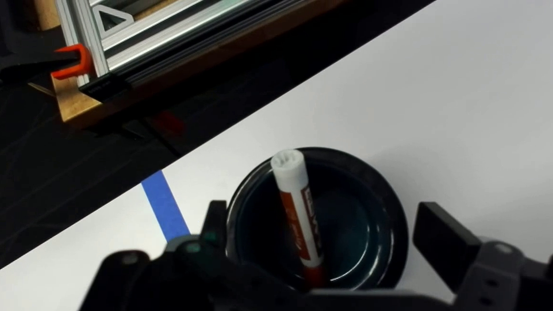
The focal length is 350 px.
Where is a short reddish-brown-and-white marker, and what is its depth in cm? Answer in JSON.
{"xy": [299, 216], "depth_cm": 20.9}
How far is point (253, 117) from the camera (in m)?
0.313
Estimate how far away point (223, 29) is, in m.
0.335
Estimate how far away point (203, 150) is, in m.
0.321
